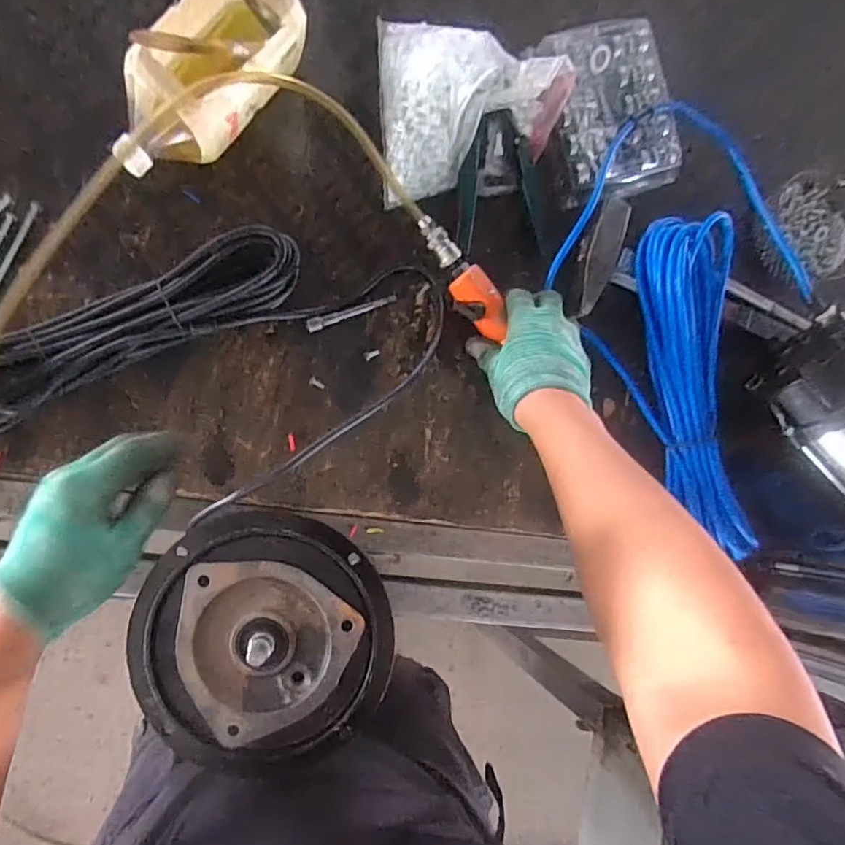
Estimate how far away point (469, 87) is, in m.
0.515
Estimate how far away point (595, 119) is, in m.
0.570
